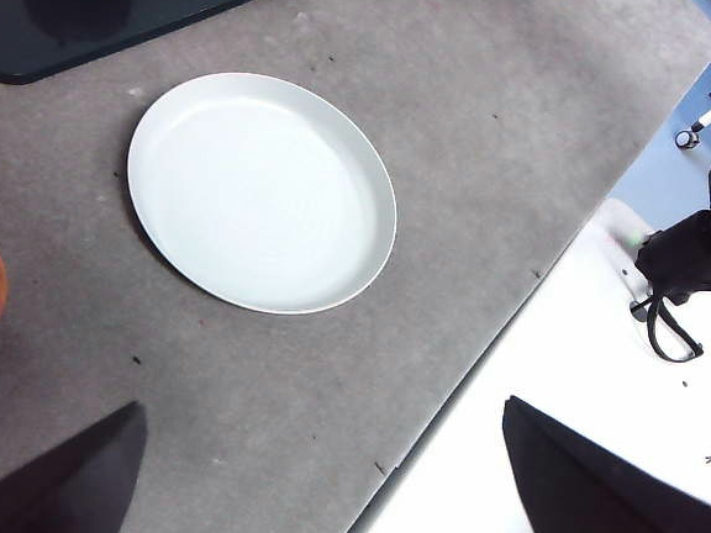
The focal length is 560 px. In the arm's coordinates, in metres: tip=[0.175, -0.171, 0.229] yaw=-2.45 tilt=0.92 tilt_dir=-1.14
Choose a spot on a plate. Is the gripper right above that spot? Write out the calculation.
Plate: at (263, 193)
Spot straight below the gripper: (202, 524)
Gap right in the picture ≈ 0.017 m
Gap up in the picture ≈ 0.212 m
Picture right, in the arm's axes = (cos(yaw), sin(yaw)) = (cos(-2.45), sin(-2.45)) = (-0.770, -0.638)
Picture up, in the arm's axes = (-sin(yaw), cos(yaw)) = (0.638, -0.770)
Move = gap right * picture right + gap up * picture up = 0.017 * (-0.770, -0.638) + 0.212 * (0.638, -0.770) = (0.122, -0.174) m
New position = tip + move = (0.175, -0.171) + (0.122, -0.174) = (0.297, -0.345) m
Length of the move = sqrt(0.122^2 + (-0.174)^2) = 0.213 m
Lined up (within 0.02 m)? 0.213 >= 0.02, so no
